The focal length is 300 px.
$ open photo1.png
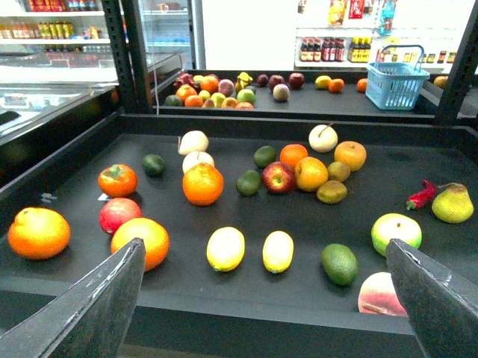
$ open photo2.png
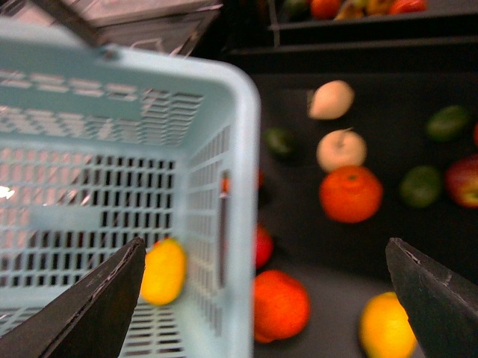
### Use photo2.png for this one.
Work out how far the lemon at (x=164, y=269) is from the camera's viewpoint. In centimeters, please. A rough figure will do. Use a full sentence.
The z-distance from the camera to the lemon at (x=164, y=269) is 38 centimetres.

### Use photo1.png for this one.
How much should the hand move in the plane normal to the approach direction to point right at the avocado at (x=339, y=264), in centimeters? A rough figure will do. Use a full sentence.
The horizontal and vertical correction to target the avocado at (x=339, y=264) is 16 centimetres right and 30 centimetres down.

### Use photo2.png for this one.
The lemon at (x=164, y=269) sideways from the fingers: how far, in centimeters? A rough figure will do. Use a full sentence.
The lateral shift required before the jaws line up with the lemon at (x=164, y=269) is 10 centimetres left.

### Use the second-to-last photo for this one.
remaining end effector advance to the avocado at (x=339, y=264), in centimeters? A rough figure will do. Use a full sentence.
The forward offset of the avocado at (x=339, y=264) from the gripper's fingertips along the gripper's axis is 29 centimetres.

